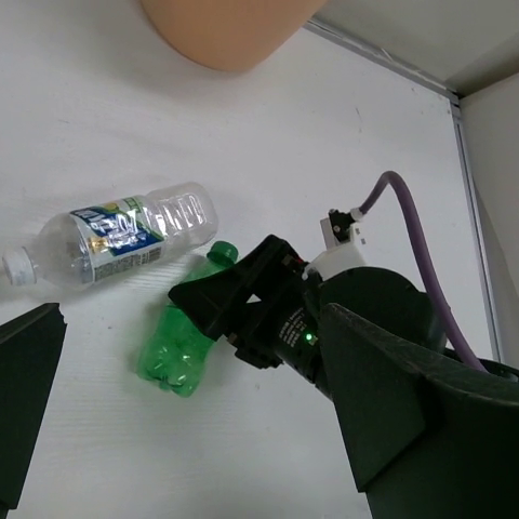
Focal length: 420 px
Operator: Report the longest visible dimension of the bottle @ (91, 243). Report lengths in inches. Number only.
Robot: 7.8
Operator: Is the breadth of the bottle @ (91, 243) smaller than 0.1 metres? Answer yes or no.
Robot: Yes.
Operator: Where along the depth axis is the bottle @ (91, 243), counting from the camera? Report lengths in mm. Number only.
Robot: 348
